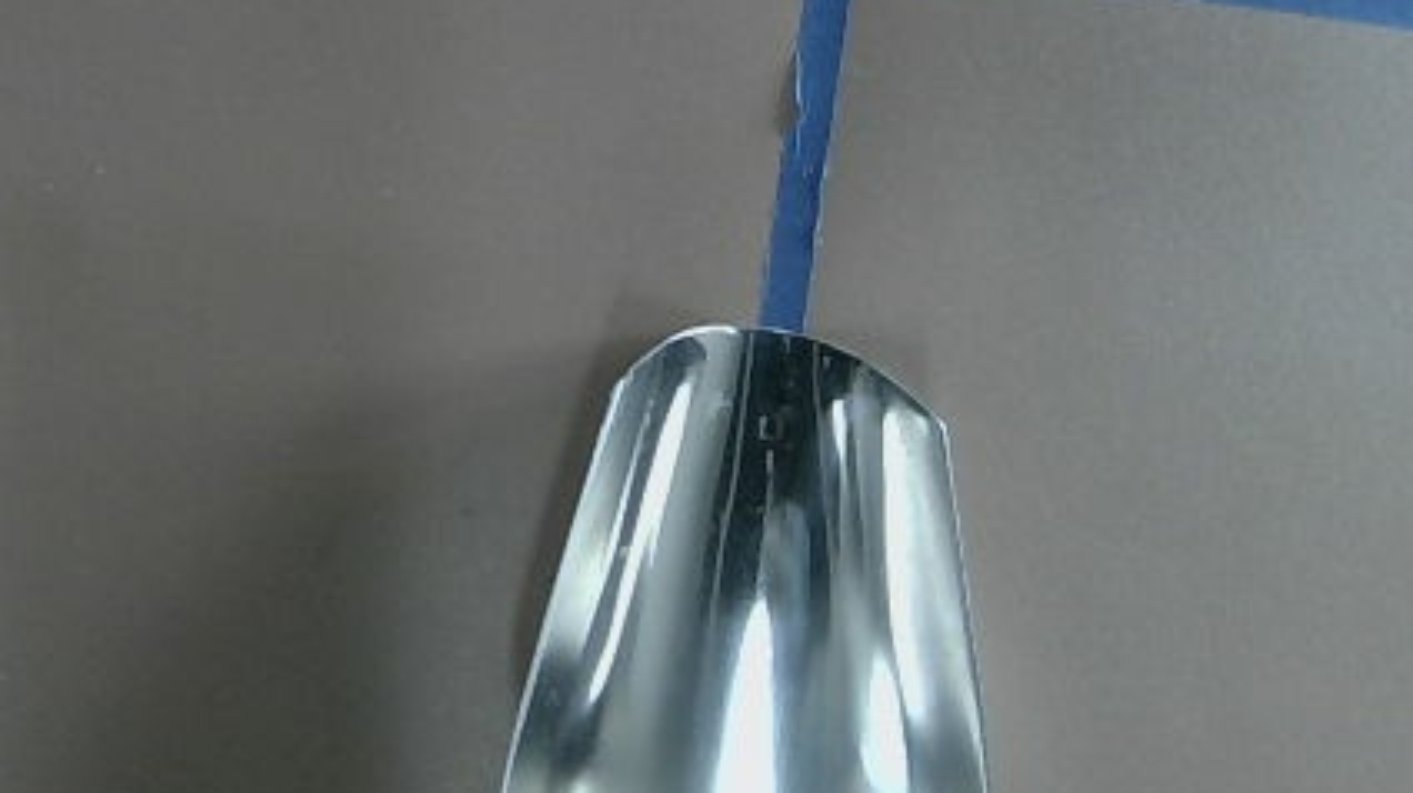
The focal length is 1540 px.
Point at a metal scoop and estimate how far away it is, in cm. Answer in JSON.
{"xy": [748, 774], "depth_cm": 31.0}
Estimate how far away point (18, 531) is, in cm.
33.6
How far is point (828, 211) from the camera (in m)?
0.337
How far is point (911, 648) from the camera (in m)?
0.314
